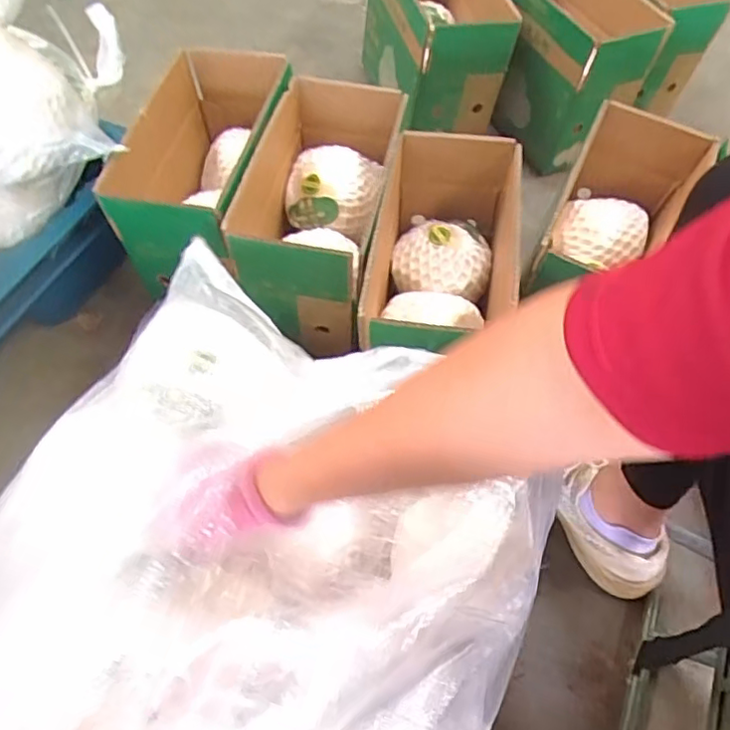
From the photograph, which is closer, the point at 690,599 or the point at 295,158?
the point at 690,599

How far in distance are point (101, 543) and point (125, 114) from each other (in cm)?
87.1

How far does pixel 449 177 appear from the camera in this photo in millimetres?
732

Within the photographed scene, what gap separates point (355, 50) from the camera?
1103mm

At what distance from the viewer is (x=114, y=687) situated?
0.458m

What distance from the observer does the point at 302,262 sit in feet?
1.996

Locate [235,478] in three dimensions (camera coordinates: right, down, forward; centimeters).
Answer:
(-8.6, 7.5, 39.5)

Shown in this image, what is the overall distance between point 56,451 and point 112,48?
1.538 feet

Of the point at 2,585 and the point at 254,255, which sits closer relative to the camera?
the point at 2,585

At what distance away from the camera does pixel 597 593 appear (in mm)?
650

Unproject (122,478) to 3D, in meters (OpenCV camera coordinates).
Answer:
(-0.201, 0.094, 0.495)

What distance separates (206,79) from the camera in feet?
2.587

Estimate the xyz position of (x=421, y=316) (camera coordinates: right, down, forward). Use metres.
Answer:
(0.062, -0.053, 0.656)

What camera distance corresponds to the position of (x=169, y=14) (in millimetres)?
1131

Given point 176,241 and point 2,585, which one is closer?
point 2,585

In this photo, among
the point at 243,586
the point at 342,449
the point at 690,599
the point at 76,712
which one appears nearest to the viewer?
the point at 342,449

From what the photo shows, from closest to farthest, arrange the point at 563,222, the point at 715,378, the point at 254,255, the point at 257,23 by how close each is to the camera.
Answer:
1. the point at 715,378
2. the point at 254,255
3. the point at 563,222
4. the point at 257,23

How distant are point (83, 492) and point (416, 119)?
72.0 centimetres

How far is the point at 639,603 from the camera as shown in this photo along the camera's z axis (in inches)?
25.32

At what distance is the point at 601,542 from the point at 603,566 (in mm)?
37

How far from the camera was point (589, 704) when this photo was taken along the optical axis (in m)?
0.597

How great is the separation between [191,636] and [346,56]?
1020mm

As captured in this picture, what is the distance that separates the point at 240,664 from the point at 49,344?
503 mm
